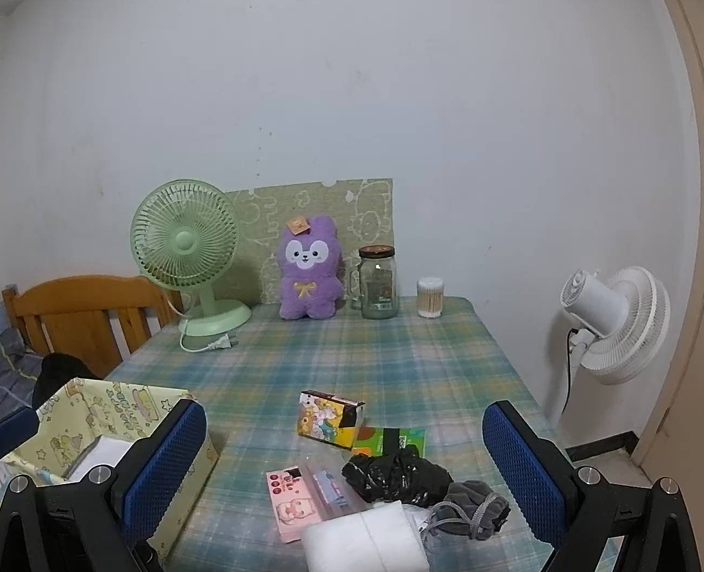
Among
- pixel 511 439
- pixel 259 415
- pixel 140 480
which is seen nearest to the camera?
pixel 140 480

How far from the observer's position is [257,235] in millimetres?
764

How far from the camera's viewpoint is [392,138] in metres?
0.69

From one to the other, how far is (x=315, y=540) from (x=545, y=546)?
0.20m

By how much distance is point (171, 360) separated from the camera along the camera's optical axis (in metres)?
0.55

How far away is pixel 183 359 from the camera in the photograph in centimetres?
55.4

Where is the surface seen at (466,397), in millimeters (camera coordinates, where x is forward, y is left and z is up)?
(413, -155, -147)

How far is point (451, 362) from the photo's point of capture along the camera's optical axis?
1.642ft

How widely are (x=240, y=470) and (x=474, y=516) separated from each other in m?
0.24

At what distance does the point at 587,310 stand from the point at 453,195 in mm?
395

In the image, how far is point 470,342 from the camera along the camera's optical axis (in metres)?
0.56

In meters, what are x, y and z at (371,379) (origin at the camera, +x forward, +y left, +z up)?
(0.477, -0.029, -0.137)

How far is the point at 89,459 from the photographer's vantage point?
282 millimetres

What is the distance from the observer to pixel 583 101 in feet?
2.01

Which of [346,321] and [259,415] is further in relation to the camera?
[346,321]

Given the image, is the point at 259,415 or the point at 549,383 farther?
the point at 549,383

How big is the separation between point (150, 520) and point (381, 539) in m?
0.20

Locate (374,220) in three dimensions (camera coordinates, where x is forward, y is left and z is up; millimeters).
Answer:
(745, -51, 149)

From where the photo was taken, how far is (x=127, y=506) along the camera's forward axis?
0.05 m

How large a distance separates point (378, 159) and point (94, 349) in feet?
3.40

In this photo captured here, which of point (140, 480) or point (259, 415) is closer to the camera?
point (140, 480)

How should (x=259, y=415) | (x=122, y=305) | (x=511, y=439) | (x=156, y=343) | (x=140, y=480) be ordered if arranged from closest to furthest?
1. (x=140, y=480)
2. (x=511, y=439)
3. (x=259, y=415)
4. (x=156, y=343)
5. (x=122, y=305)

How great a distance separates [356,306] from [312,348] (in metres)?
0.20
